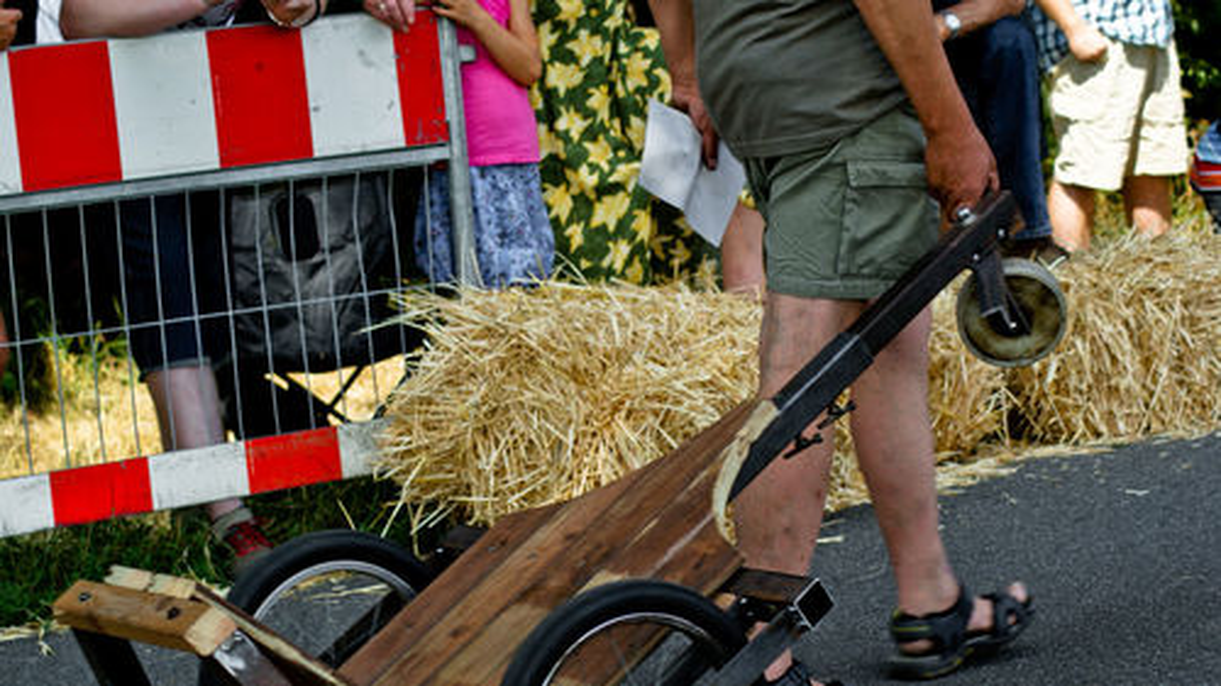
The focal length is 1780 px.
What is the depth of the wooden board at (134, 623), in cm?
244.1
